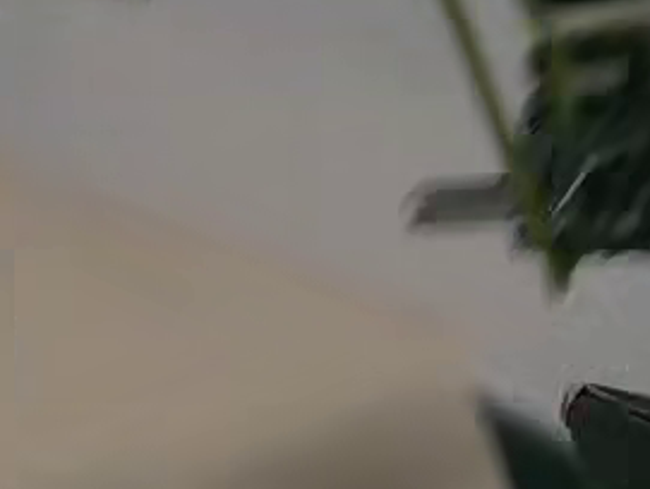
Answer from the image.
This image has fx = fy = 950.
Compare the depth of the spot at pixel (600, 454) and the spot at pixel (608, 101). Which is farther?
spot at pixel (608, 101)
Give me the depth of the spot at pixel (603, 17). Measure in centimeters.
28.4
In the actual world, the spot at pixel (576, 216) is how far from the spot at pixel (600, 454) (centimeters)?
19.0
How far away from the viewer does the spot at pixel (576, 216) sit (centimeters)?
28.7
